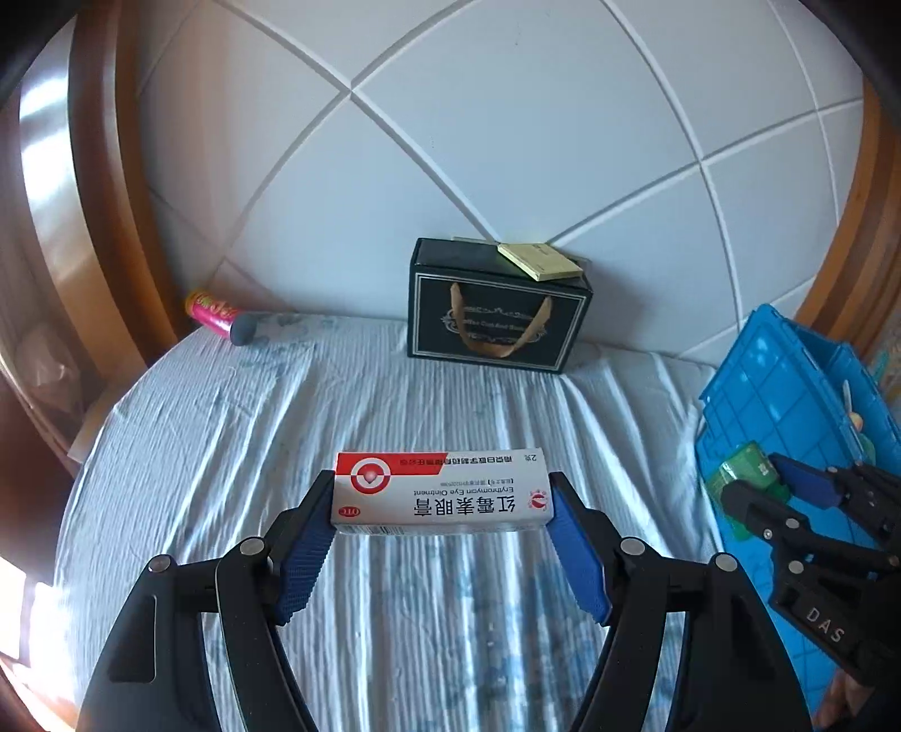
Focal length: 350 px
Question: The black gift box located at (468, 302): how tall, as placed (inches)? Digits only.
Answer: 7.2

